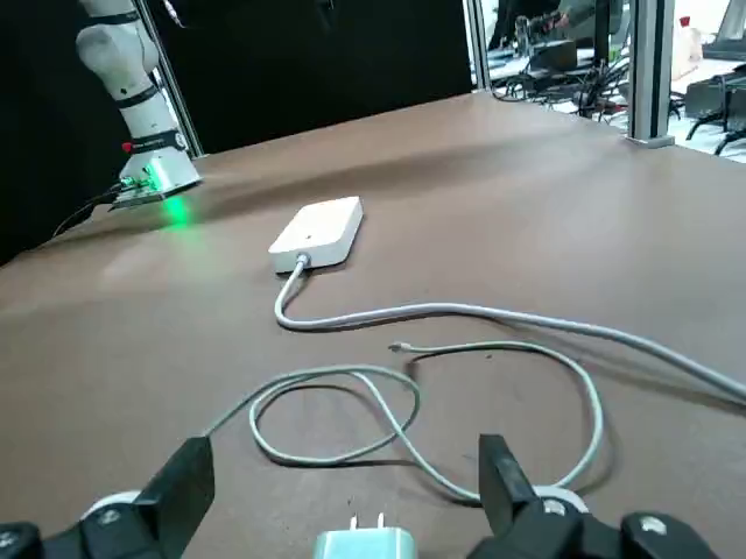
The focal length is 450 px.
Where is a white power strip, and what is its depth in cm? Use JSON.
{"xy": [322, 230], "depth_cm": 54.2}
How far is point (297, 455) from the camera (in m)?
0.266
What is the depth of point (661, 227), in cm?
42.1
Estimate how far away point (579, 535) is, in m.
0.088
